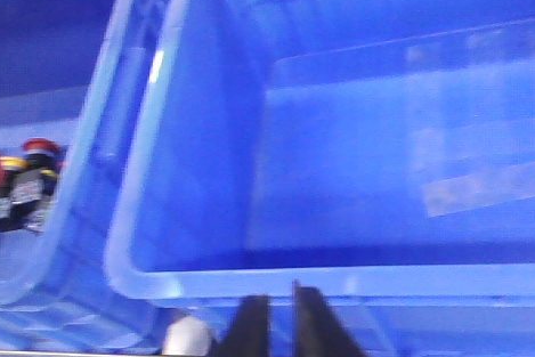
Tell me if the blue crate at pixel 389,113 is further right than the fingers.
Yes
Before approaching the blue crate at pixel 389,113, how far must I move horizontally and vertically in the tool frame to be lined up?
Right by 10.3 cm, then down by 5.3 cm
